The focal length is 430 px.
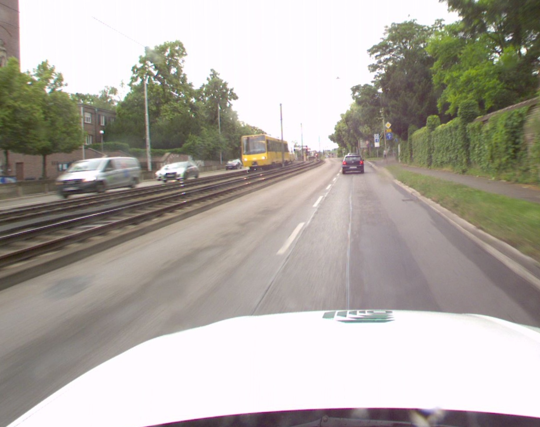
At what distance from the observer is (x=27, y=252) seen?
7940 mm

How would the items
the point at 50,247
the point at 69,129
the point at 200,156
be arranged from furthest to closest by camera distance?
the point at 200,156 > the point at 69,129 > the point at 50,247

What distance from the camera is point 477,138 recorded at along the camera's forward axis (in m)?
17.9

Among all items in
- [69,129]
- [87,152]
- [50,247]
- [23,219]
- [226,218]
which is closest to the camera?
[50,247]

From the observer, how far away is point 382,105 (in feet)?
131

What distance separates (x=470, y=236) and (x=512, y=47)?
6.53 meters

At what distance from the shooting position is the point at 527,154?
13.0m

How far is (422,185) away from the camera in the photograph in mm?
15027

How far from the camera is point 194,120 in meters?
63.4

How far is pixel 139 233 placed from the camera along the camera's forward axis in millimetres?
9392

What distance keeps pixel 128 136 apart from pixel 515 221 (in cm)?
6197

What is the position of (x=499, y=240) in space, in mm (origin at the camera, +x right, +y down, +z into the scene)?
(3631, 449, 6359)

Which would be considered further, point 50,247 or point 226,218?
point 226,218

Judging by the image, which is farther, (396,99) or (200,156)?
(200,156)

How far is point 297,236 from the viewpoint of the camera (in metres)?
8.40

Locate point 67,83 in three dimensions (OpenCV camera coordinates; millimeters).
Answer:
(-19720, -13082, 45888)

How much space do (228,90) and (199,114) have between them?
27.7 feet

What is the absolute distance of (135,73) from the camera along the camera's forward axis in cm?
6593

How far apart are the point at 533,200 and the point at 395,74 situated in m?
32.5

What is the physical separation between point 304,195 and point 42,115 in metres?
36.7

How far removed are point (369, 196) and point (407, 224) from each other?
19.1ft

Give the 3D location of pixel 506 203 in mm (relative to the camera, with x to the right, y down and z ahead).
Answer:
(5189, -157, 8681)

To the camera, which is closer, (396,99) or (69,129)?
(396,99)
